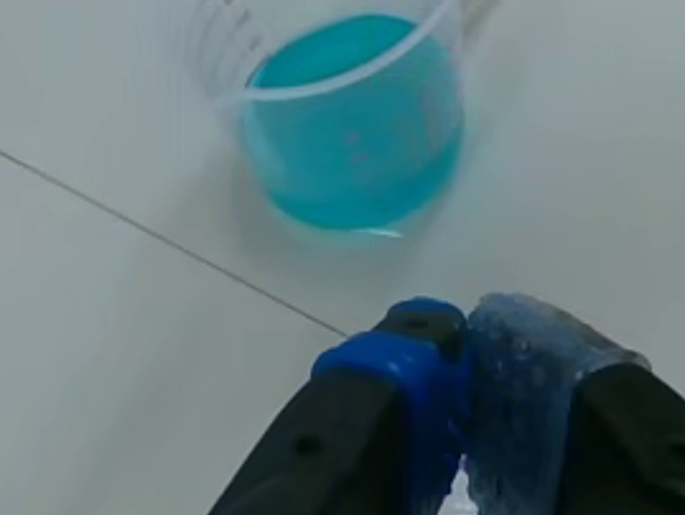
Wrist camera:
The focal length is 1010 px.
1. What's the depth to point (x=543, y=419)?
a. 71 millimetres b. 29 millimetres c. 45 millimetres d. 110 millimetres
d.
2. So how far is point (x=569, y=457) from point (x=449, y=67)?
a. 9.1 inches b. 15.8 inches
a.
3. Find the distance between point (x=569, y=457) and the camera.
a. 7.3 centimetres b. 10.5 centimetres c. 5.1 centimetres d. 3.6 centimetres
b.
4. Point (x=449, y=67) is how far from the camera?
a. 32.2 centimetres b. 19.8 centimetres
a.
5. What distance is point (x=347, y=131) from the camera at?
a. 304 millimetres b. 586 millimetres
a.
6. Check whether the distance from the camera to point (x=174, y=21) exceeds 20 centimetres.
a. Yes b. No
a.
